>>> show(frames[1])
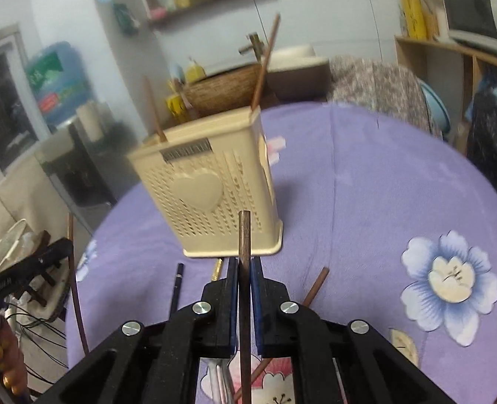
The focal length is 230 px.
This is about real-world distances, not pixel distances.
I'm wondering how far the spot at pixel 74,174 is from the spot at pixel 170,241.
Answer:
89.1 centimeters
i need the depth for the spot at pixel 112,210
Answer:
47.5 centimeters
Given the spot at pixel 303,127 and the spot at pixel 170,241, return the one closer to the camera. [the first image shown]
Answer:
The spot at pixel 170,241
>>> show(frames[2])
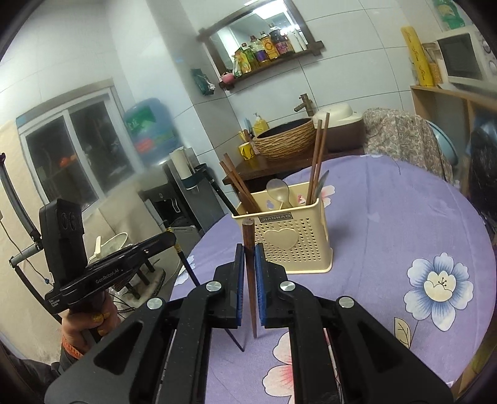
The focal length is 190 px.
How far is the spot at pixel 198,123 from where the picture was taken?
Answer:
103.8 centimeters
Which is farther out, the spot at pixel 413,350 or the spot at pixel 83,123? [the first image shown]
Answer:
The spot at pixel 83,123
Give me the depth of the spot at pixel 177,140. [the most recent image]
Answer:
110.9 centimeters
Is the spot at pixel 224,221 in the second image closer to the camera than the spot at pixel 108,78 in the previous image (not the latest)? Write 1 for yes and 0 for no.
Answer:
1
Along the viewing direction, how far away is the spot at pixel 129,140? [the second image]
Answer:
109.7 centimeters
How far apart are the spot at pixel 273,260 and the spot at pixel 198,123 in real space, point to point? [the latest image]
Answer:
96.1 centimeters
